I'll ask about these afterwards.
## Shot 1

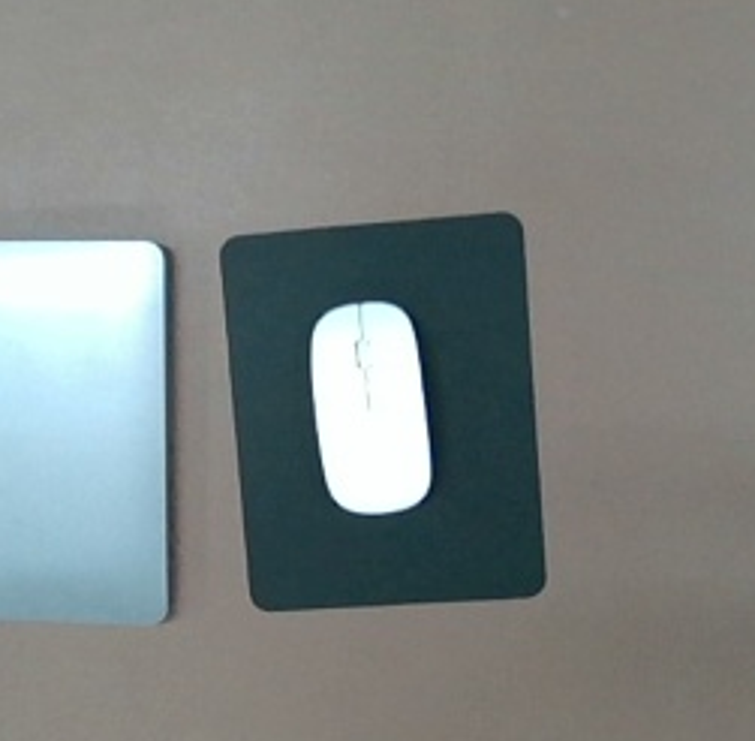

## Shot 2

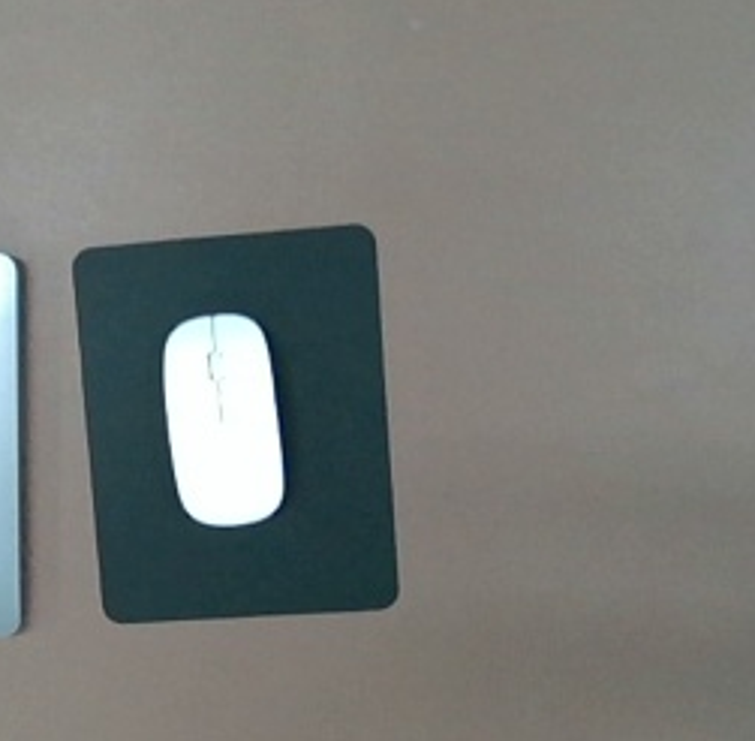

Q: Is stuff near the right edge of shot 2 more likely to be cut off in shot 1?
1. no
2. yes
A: 2
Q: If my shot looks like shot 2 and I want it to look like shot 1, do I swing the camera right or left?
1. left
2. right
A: 1
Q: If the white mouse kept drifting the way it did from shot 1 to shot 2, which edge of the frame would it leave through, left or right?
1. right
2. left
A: 2
